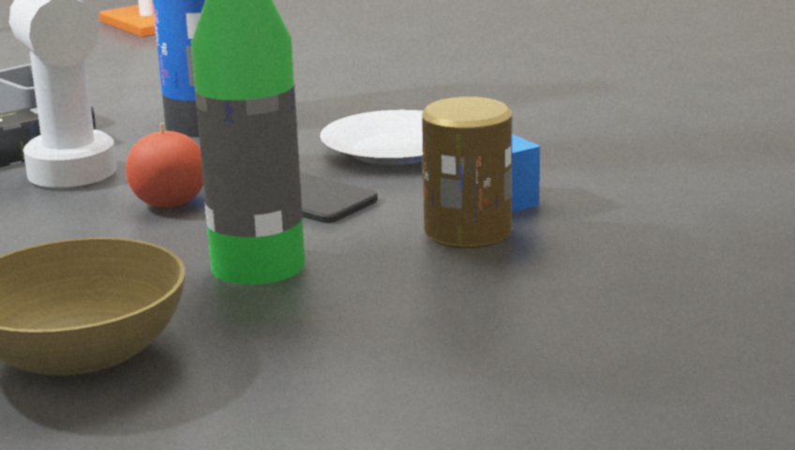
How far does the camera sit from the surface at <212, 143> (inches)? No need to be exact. approx. 40 inches
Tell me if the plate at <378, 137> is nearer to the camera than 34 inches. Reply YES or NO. NO
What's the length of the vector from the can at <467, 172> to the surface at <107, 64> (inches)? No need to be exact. approx. 30 inches
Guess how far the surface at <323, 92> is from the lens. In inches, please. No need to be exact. approx. 61 inches
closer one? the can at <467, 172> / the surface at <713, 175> the can at <467, 172>
